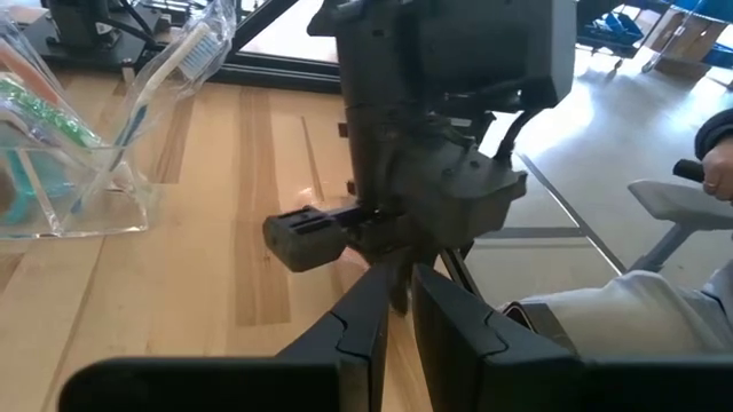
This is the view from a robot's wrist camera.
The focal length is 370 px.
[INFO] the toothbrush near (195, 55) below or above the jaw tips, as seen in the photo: Above.
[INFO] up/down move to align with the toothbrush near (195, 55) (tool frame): Up: 7 cm.
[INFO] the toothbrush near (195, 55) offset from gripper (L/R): Left: 11 cm.
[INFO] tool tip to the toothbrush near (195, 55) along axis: 14 cm.
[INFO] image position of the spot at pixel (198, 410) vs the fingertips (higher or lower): Lower.
